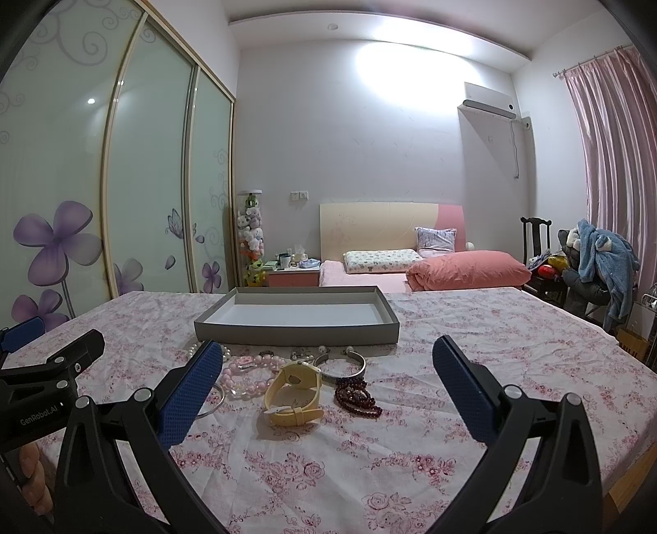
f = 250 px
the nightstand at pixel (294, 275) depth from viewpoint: 2.2 m.
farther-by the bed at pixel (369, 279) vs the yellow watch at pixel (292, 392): 1.6 m.
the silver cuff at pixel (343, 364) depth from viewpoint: 0.3 m.
